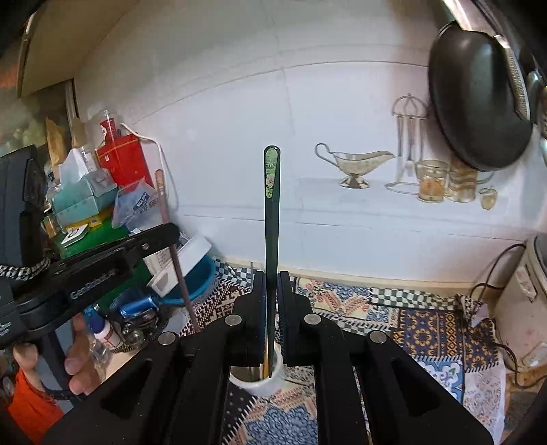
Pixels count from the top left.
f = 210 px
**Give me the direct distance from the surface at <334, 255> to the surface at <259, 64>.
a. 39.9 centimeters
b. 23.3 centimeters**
a. 39.9 centimeters

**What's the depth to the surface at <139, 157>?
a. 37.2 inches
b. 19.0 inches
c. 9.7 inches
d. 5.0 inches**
b. 19.0 inches

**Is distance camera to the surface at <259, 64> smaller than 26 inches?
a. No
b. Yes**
b. Yes

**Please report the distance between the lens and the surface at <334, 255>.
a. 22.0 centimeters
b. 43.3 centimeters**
b. 43.3 centimeters

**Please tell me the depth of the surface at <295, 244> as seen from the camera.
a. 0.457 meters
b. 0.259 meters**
a. 0.457 meters

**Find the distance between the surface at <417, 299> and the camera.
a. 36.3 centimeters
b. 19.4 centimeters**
a. 36.3 centimeters

